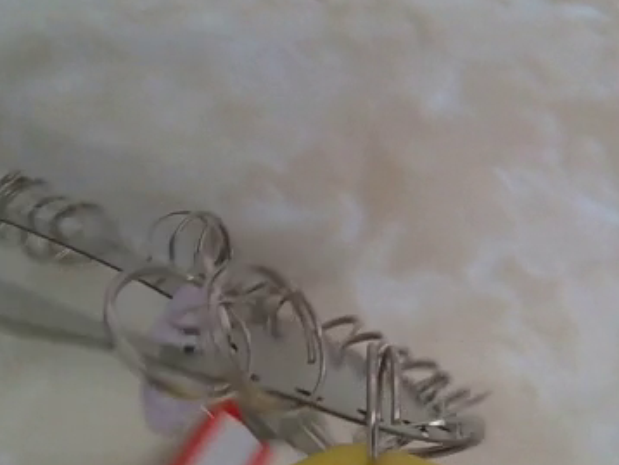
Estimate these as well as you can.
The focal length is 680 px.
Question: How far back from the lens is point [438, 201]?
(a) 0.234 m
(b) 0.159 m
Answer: a

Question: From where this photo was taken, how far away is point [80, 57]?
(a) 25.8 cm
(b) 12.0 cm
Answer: a

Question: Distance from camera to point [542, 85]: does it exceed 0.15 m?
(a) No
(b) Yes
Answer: b

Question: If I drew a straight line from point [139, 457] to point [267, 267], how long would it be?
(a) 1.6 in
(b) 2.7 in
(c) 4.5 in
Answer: b

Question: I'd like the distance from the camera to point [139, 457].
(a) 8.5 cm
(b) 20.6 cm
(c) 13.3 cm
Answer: b

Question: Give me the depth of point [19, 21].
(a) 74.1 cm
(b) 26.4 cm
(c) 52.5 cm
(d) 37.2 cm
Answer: b

